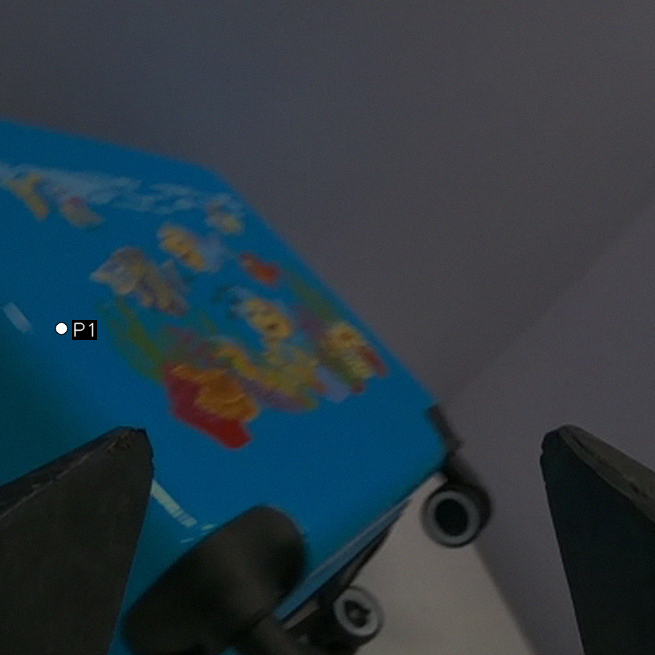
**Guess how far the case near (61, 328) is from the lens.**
~356 millimetres.

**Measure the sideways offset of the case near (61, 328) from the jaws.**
150 millimetres to the left.

